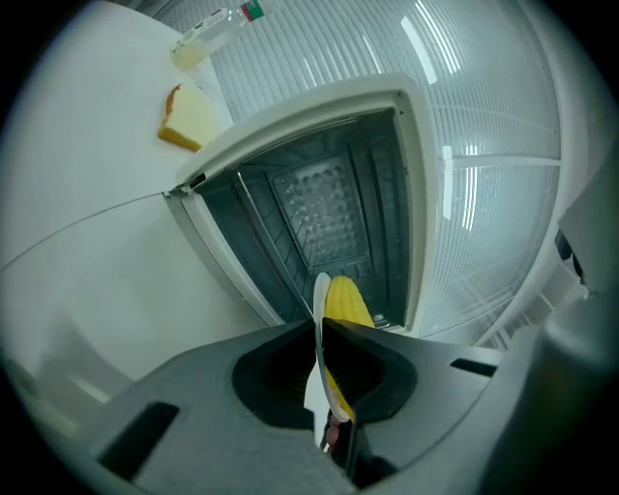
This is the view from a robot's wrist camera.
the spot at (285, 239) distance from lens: 0.36 m
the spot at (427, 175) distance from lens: 0.10 m
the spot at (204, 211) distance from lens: 0.15 m
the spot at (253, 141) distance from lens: 0.10 m
